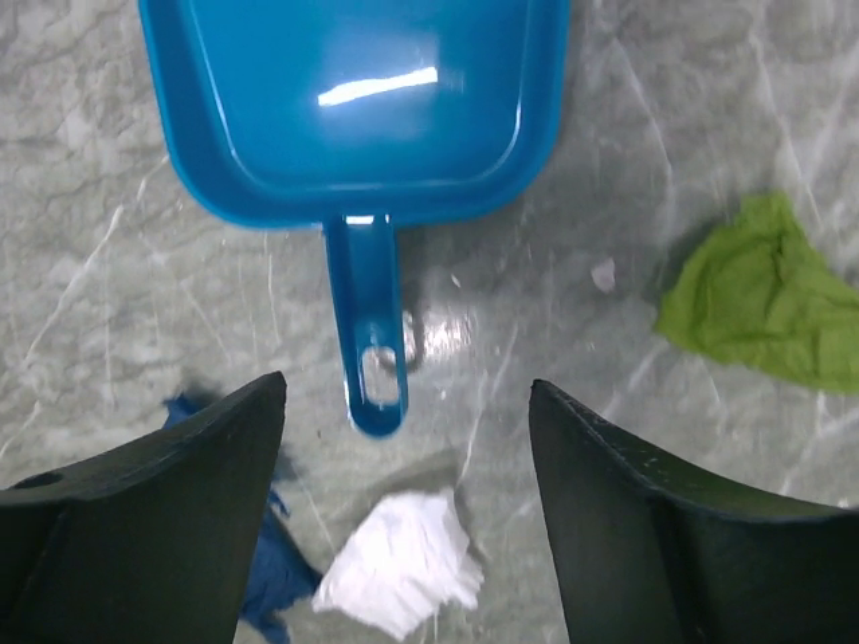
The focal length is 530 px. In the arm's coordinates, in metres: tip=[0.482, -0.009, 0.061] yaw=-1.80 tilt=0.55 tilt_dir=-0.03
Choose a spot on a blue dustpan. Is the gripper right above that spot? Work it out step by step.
Blue dustpan: at (363, 120)
Where the gripper would land: (428, 329)
Offset right in the image ≈ -0.021 m
Offset up in the image ≈ 0.072 m
Image right, in the arm's axes = (cos(yaw), sin(yaw)) = (cos(-1.80), sin(-1.80)) = (-0.227, -0.974)
Image up, in the arm's axes = (-sin(yaw), cos(yaw)) = (0.974, -0.227)
Move = offset right × image right + offset up × image up = -0.021 × (-0.227, -0.974) + 0.072 × (0.974, -0.227) = (0.075, 0.004) m
Goal = tip + move = (0.482, -0.009) + (0.075, 0.004) = (0.557, -0.005) m
Distance to move = √(0.075² + 0.004²) = 0.075 m
Lined up (within 0.02 m)? 0.075 ≥ 0.02, so no
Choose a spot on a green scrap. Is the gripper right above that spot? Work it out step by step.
Green scrap: at (756, 301)
Where the gripper would land: (428, 329)
Offset right in the image ≈ 0.105 m
Offset up in the image ≈ 0.020 m
Image right, in the arm's axes = (cos(yaw), sin(yaw)) = (cos(-1.80), sin(-1.80)) = (-0.227, -0.974)
Image up, in the arm's axes = (-sin(yaw), cos(yaw)) = (0.974, -0.227)
Move = offset right × image right + offset up × image up = 0.105 × (-0.227, -0.974) + 0.020 × (0.974, -0.227) = (-0.004, -0.107) m
Goal = tip + move = (0.482, -0.009) + (-0.004, -0.107) = (0.478, -0.116) m
Distance to move = √((-0.004)² + (-0.107)²) = 0.107 m
Lined up (within 0.02 m)? 0.107 ≥ 0.02, so no
